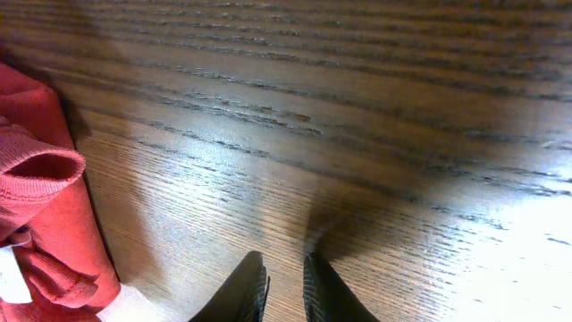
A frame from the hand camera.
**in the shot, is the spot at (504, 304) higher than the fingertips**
No.

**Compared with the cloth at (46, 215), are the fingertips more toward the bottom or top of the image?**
Bottom.

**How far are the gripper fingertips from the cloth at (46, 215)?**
About 11.4 centimeters.

